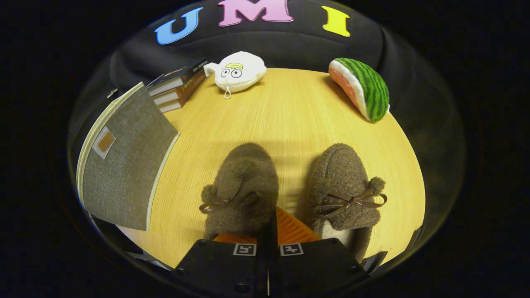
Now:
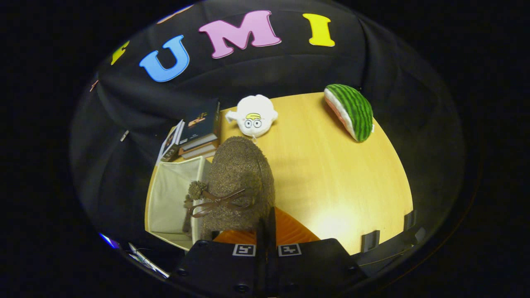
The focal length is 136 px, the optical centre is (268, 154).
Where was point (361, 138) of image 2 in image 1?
[374, 115]
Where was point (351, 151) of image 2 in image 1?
[360, 128]
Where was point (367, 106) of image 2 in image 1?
[382, 81]
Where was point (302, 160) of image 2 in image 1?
[285, 124]
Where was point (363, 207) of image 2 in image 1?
hidden
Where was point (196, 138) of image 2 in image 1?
[161, 82]
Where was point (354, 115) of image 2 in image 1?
[366, 83]
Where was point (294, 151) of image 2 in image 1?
[276, 113]
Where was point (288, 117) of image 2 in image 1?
[280, 82]
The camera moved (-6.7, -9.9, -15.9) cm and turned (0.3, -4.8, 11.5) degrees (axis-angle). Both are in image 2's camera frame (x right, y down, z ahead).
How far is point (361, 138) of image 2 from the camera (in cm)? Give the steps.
Same point in image 1: (374, 115)
Lens distortion: too large to triangulate
Estimated depth ≈ 38.8 cm
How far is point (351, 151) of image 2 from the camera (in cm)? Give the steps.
Same point in image 1: (360, 128)
Lens distortion: too large to triangulate
Estimated depth ≈ 40.0 cm
